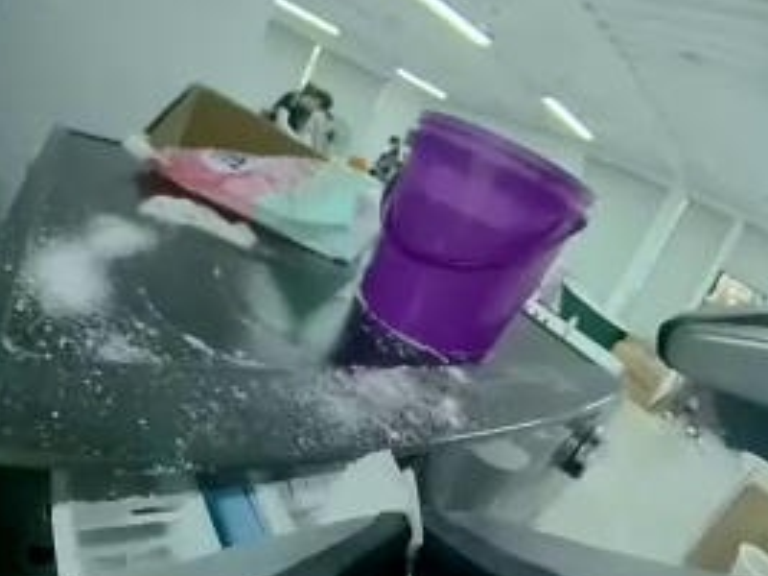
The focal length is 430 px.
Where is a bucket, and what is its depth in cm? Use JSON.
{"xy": [478, 211], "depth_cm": 29.3}
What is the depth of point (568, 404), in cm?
35.7
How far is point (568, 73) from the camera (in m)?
3.979
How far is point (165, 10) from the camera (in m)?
1.093
